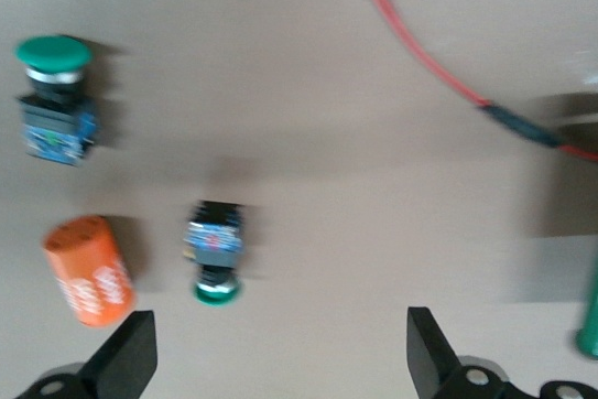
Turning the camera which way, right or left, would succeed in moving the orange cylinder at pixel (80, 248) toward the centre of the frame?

left

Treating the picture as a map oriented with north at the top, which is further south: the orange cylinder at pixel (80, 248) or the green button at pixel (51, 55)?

the orange cylinder

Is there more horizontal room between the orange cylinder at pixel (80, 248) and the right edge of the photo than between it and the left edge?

yes

